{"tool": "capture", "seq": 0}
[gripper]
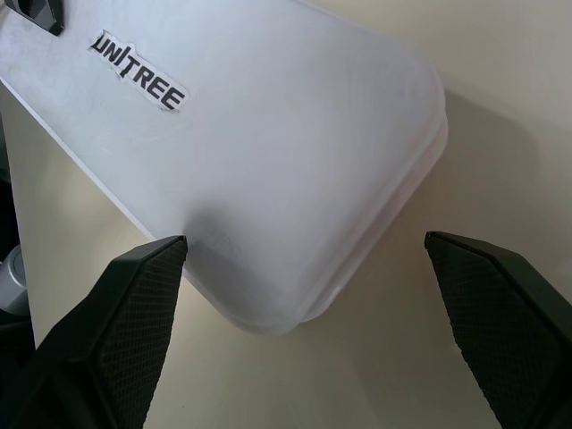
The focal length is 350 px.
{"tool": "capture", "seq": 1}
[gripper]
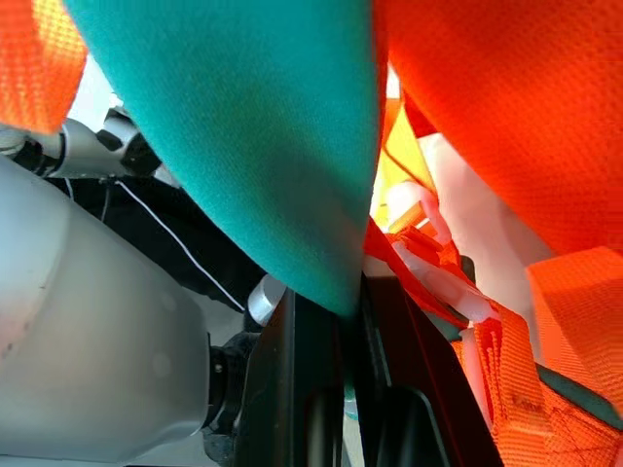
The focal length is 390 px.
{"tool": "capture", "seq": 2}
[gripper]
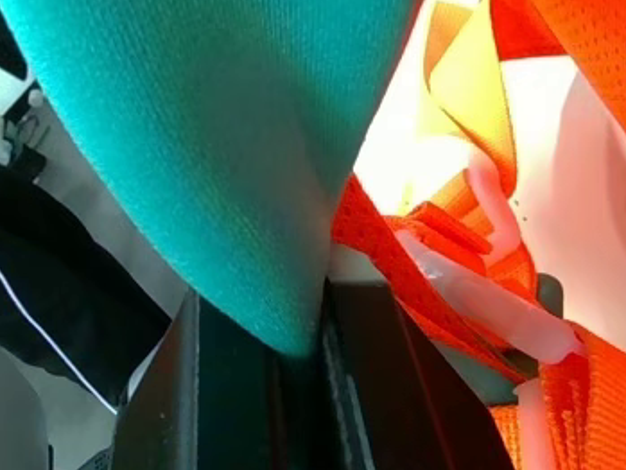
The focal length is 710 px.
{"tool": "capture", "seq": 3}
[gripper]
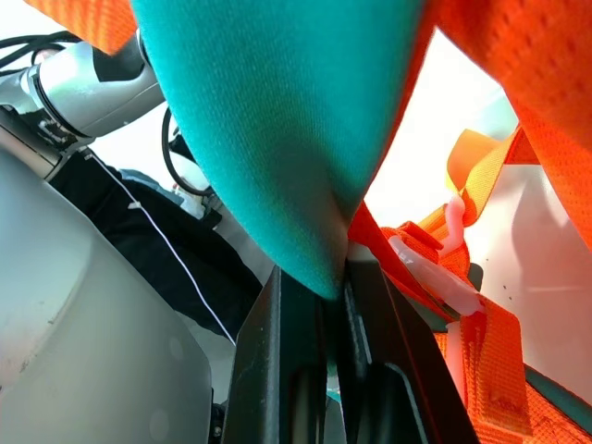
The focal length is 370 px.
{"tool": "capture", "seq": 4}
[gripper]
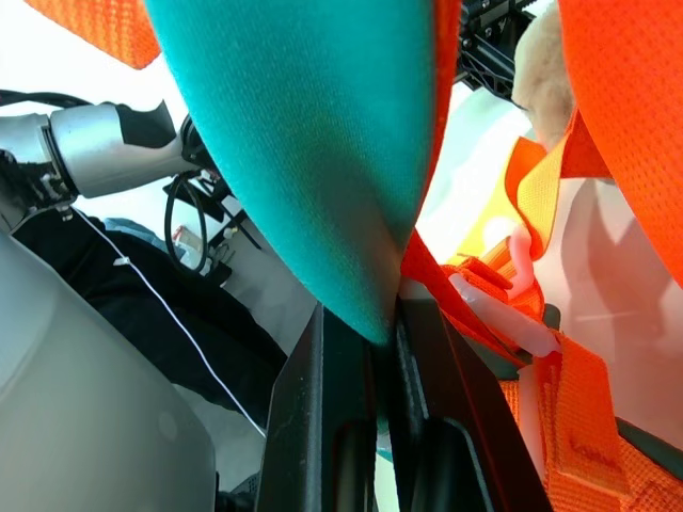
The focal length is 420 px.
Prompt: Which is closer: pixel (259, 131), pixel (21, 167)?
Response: pixel (259, 131)

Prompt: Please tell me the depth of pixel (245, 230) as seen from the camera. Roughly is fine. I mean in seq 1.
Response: 62mm

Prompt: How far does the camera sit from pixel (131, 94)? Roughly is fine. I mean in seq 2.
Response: 59mm

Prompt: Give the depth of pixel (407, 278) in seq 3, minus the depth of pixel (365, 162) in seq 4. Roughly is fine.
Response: 51mm

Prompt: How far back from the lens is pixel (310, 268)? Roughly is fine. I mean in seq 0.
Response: 90mm

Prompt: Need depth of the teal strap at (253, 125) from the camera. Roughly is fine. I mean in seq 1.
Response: 59mm

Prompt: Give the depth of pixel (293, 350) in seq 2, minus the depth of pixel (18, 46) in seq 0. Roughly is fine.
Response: -101mm

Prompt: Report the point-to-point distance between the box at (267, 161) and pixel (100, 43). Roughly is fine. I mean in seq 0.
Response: 100mm

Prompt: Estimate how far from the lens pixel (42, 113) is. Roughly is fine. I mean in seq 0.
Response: 152mm

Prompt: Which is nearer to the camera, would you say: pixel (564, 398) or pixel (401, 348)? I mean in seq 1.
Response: pixel (401, 348)

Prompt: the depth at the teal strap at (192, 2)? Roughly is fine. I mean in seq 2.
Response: 60mm

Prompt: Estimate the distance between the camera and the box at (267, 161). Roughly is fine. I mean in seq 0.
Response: 101mm

